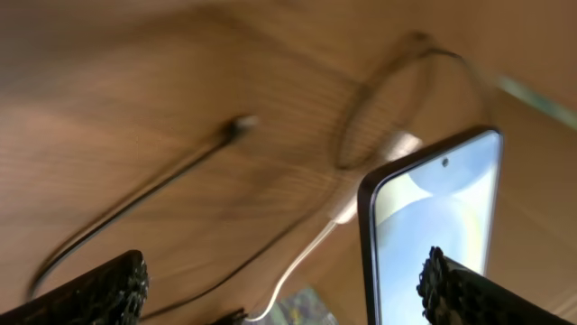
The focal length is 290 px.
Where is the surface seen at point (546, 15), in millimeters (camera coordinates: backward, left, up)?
(-441, -391, 223)

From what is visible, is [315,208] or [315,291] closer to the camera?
[315,208]

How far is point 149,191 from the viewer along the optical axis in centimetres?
22.3

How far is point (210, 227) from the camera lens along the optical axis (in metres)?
0.316

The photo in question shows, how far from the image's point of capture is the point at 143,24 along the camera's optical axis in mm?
145

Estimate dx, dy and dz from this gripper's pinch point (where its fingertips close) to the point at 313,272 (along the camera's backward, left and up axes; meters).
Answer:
(-0.724, -0.068, -0.272)

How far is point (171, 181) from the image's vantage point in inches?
9.13

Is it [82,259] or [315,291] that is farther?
[315,291]

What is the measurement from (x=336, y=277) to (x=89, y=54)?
949mm

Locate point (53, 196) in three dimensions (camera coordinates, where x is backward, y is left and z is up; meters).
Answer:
(-0.176, 0.143, -0.020)

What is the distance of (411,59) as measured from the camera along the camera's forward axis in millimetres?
352

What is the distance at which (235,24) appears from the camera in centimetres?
17.7

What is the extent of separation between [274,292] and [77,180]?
1.903 ft

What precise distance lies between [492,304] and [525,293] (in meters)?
0.868

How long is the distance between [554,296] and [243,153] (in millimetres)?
830

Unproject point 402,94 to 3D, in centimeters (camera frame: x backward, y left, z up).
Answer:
(-40.3, -15.6, 9.5)

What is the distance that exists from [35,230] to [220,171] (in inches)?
5.16

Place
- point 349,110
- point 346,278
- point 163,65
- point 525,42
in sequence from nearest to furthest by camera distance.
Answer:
point 163,65 < point 349,110 < point 525,42 < point 346,278

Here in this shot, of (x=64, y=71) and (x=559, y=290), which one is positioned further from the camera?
(x=559, y=290)

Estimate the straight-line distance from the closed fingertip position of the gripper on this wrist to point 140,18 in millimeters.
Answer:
135

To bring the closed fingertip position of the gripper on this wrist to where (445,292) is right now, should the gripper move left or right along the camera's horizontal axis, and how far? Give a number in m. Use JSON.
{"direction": "right", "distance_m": 0.046}

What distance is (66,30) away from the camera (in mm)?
127

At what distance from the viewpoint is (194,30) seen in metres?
0.163

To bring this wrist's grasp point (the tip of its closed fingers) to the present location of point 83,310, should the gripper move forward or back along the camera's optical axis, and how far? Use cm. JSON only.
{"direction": "back", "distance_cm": 2.8}

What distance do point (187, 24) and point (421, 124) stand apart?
49.1cm

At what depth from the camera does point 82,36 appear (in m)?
0.132

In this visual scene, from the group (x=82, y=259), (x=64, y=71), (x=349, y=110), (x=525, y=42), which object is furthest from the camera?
(x=525, y=42)
